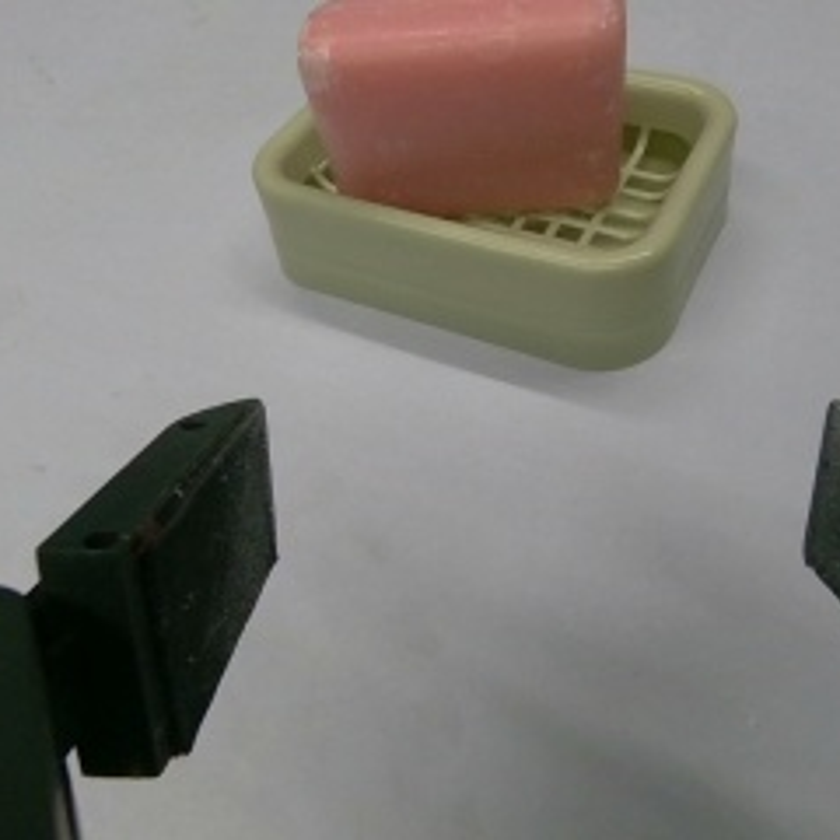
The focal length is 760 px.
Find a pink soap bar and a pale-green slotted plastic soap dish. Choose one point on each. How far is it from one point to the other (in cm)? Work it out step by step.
Pink soap bar: at (467, 89), depth ≈ 17.6 cm
Pale-green slotted plastic soap dish: at (558, 285), depth ≈ 17.9 cm
Offset across the image ≈ 5.0 cm
Depth offset = 17.9 - 17.6 = 0.3 cm
Total distance = √(offset across the image² + depth offset²) = √(5.0² + 0.3²) = 5.0 cm
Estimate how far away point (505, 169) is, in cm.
19.4
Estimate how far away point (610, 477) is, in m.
0.177
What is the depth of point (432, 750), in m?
0.146
